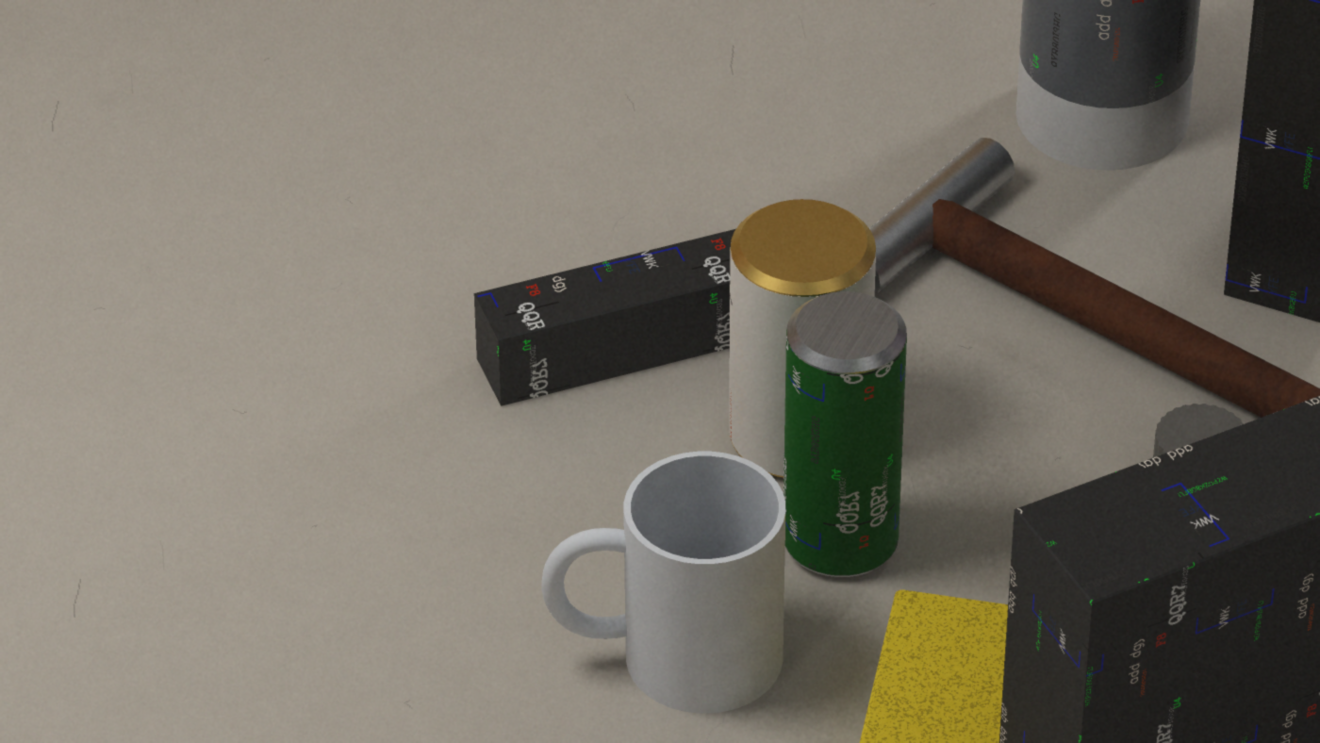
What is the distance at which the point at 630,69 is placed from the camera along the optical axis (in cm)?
237.3

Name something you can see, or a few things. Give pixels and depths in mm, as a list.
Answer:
- hammer (1066, 283): 2212 mm
- box (605, 319): 2171 mm

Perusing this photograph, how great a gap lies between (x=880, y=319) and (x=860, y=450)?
2.36 inches

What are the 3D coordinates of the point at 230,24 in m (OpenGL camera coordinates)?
(-0.224, 0.181, -2.402)

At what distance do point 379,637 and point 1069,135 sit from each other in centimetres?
46.8

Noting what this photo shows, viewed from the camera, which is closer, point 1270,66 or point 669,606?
point 669,606

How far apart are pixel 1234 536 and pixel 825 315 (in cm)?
27.6

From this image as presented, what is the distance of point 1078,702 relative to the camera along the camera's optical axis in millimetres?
1835

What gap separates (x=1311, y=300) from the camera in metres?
2.22

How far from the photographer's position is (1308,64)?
2.13m

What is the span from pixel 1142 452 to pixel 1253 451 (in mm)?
305

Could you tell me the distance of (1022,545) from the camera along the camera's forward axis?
6.020 ft

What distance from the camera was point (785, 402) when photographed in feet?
6.73

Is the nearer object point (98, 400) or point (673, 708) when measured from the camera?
point (673, 708)

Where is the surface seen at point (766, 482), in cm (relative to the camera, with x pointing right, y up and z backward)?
(4.6, -4.8, -201.4)

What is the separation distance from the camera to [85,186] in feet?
7.57

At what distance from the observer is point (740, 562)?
1.98 meters

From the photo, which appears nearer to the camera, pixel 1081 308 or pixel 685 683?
pixel 685 683
